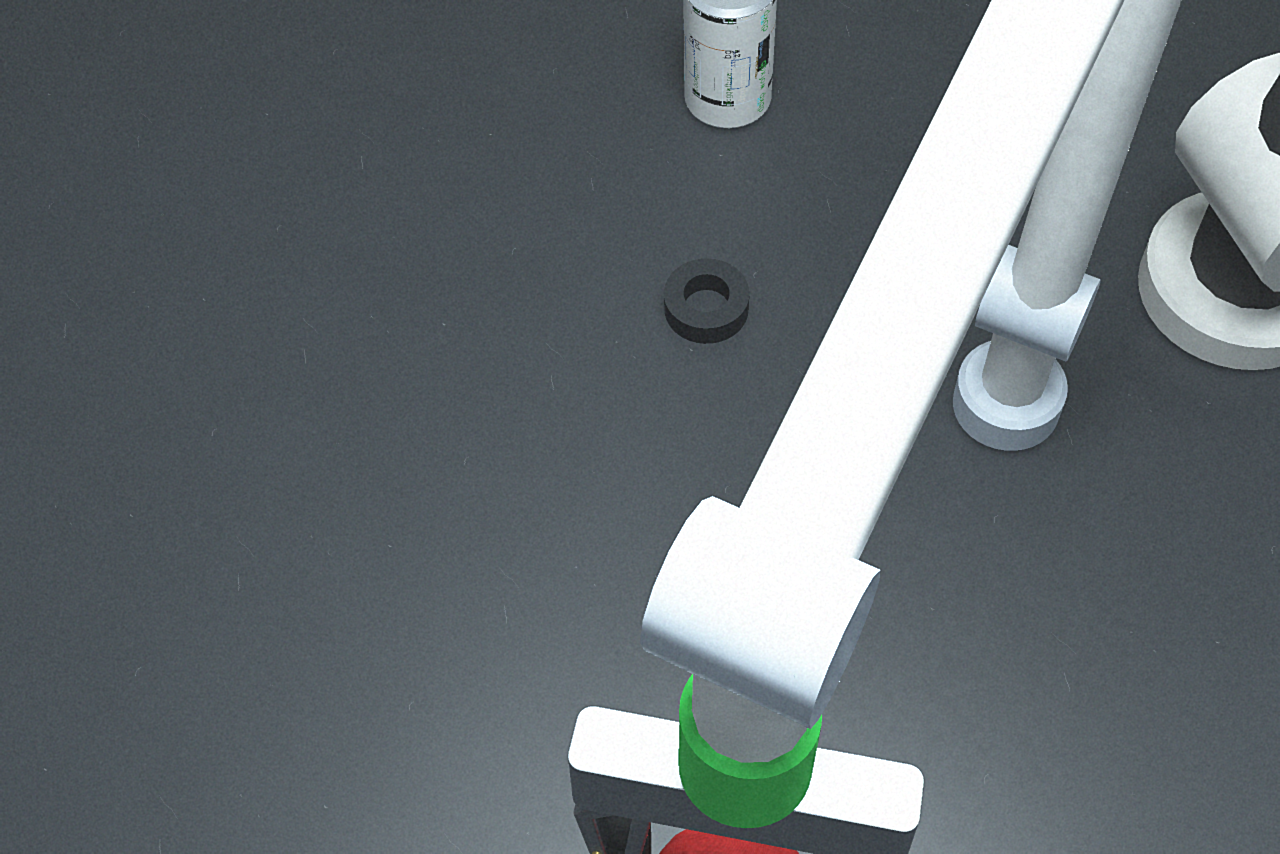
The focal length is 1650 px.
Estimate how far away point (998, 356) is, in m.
1.035
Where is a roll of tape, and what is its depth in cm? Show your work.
Location: (711, 321)
Endpoints: (664, 301), (748, 301)
Size in pixels = 748 - 664 = 84 px
Actual size ≈ 5.8 cm
Depth = focal length * actual size / size in pixels = 1650 * 5.8 / 84 = 113.9 cm
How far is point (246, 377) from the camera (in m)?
1.138
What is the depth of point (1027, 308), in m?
0.979
